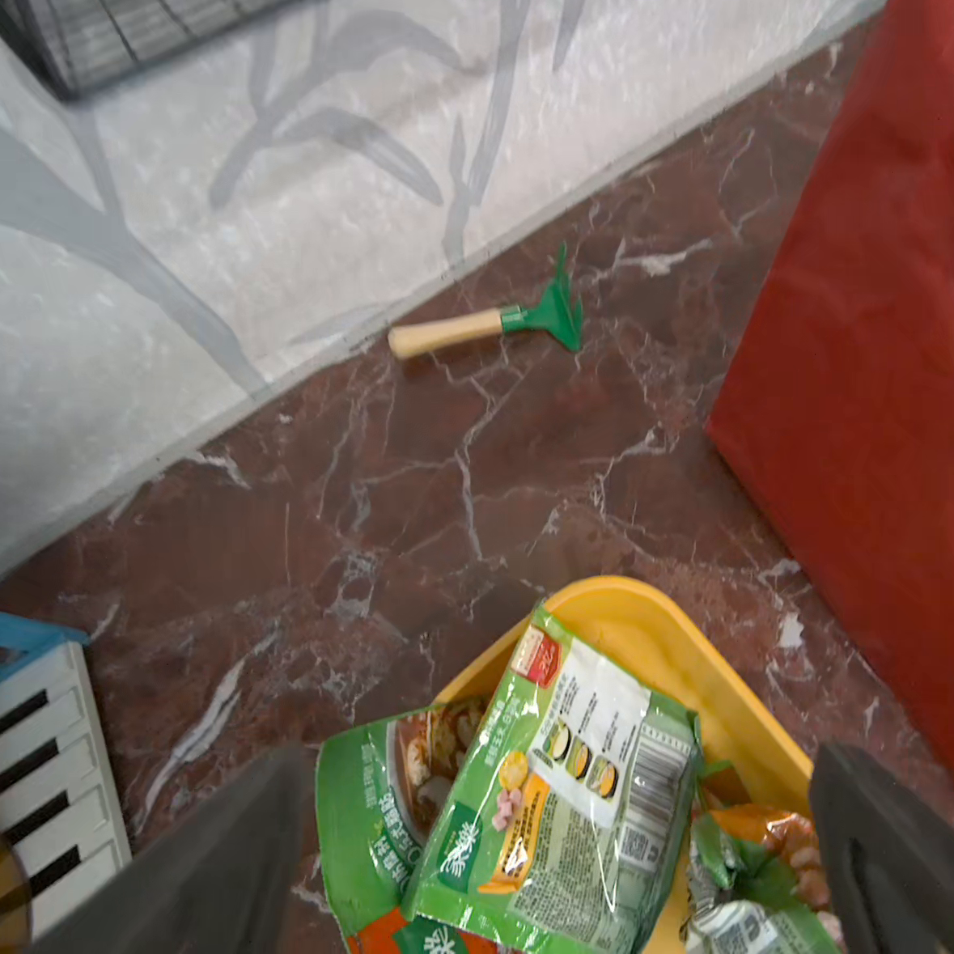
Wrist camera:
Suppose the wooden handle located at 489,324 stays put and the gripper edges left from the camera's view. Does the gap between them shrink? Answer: Yes
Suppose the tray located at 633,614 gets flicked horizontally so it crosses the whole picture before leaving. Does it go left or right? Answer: Left
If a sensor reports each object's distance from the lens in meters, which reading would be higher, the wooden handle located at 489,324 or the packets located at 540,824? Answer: The wooden handle
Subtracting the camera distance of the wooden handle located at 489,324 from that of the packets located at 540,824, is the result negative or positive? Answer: Negative
